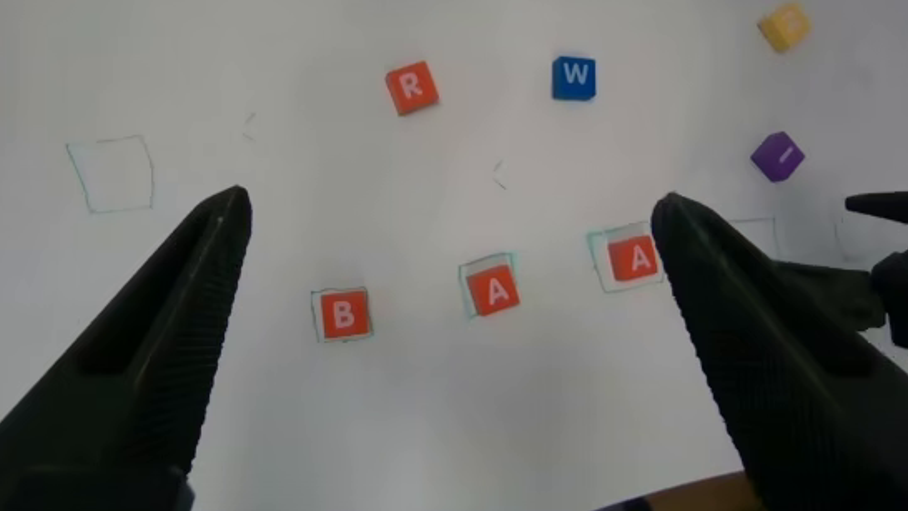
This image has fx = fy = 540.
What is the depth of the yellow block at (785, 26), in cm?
46.1
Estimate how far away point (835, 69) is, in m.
0.474
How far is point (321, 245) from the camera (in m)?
0.383
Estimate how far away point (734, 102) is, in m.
0.452
